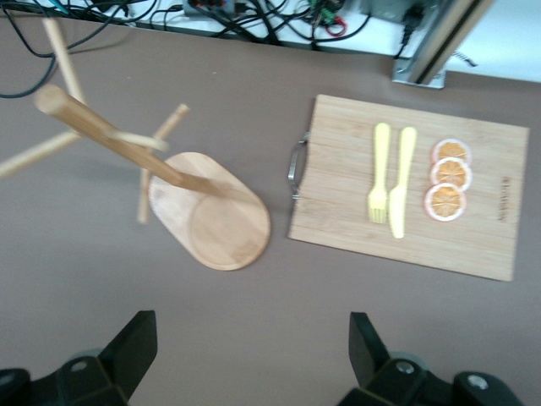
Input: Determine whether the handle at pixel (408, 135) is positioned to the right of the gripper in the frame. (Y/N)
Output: Y
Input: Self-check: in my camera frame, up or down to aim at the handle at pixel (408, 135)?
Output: up
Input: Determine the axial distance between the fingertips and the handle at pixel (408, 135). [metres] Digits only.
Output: 0.354
